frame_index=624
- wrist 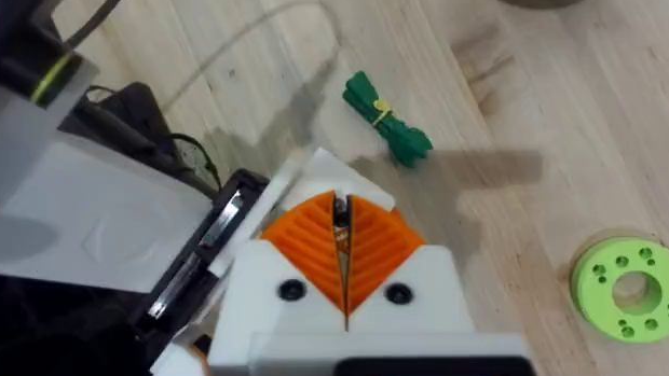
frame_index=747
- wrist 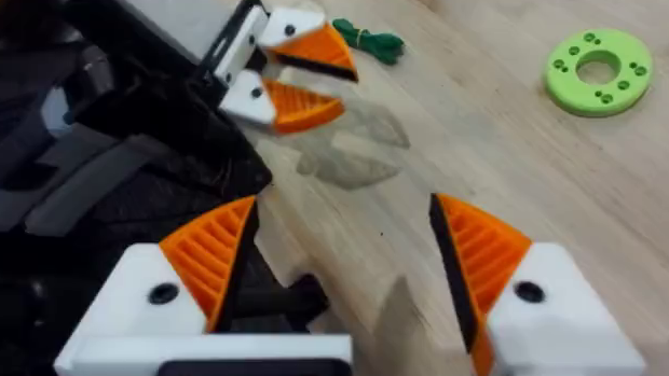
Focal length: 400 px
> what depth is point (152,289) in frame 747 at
I'd estimate 14.0 centimeters.
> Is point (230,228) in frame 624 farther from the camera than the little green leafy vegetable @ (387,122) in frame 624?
No.
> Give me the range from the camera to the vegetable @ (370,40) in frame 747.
48.4 centimeters from the camera.
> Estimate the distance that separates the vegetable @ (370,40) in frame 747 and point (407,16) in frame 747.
It's about 6.1 centimeters.
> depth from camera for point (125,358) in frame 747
Maybe 11.6 centimeters.
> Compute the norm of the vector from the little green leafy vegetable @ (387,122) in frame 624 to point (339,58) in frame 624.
Straight line: 8.2 centimeters.
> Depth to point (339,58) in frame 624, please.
About 37.6 centimeters.
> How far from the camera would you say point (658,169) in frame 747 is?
Close to 36.2 centimeters.
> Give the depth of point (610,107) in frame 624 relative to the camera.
Point (610,107) in frame 624 sits about 34.2 centimeters away.
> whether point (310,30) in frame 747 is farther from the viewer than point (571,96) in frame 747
No.
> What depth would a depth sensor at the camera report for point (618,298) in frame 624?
Maybe 34.9 centimeters.
